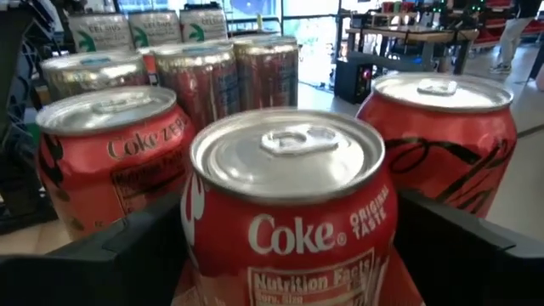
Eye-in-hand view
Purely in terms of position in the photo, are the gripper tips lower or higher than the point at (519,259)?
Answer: In the photo, the gripper tips appear higher than the point at (519,259).
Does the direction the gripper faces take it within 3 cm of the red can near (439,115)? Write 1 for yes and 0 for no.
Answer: 0
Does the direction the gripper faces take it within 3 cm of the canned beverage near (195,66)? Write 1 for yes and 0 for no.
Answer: 0
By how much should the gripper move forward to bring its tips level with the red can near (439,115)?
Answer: The red can near (439,115): 0.006 m.
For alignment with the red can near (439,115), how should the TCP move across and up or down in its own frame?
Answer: In the end effector's frame, pointing the fingers straight at the red can near (439,115) calls for a shift of 0.053 m to the right and 0.031 m up.
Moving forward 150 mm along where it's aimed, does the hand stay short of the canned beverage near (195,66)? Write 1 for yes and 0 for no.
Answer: 0
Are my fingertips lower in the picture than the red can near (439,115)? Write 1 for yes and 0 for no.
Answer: 1.
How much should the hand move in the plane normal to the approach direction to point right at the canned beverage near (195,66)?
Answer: It's 0.056 m to the left and 0.044 m up.
